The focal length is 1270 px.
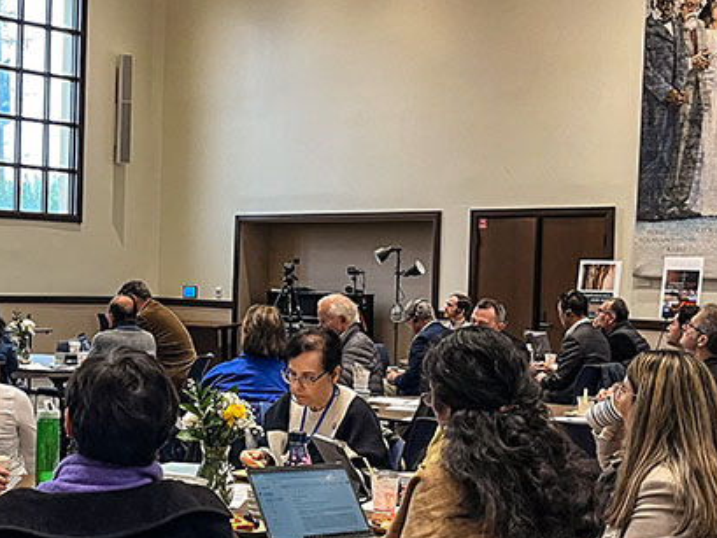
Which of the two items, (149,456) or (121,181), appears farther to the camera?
(121,181)

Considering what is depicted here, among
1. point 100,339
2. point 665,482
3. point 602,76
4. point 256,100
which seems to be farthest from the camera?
point 256,100

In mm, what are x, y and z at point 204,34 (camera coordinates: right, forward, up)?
(-1898, 15754, 2878)

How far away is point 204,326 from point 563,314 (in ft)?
21.8

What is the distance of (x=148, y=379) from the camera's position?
93.1 inches

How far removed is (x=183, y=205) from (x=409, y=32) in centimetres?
377

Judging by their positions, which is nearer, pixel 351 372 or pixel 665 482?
pixel 665 482

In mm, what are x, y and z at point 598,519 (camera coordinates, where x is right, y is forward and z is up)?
(494, 2728, -524)

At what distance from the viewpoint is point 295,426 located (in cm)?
464

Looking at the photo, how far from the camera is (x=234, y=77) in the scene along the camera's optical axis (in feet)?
50.6

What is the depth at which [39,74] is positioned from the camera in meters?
14.9

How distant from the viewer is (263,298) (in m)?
15.4

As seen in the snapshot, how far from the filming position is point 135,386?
232 cm

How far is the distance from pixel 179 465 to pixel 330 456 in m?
0.53

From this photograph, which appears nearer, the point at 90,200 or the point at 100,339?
the point at 100,339

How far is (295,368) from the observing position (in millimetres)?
4566

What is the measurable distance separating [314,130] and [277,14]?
1479 millimetres

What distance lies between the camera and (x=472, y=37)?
44.4ft

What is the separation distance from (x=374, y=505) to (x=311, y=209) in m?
11.3

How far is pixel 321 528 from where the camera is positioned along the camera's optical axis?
316cm

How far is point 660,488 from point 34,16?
12954 mm

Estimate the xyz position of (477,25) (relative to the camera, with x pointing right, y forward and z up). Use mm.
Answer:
(1172, 13513, 2461)

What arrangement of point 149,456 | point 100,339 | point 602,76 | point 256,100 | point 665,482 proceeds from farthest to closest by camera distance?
1. point 256,100
2. point 602,76
3. point 100,339
4. point 665,482
5. point 149,456
